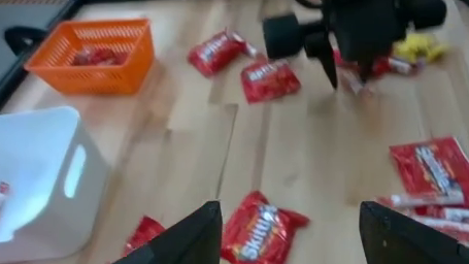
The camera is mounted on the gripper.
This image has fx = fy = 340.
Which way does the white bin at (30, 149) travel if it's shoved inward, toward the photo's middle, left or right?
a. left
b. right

b.

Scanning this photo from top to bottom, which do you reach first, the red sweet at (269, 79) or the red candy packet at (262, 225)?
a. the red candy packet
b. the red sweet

b.

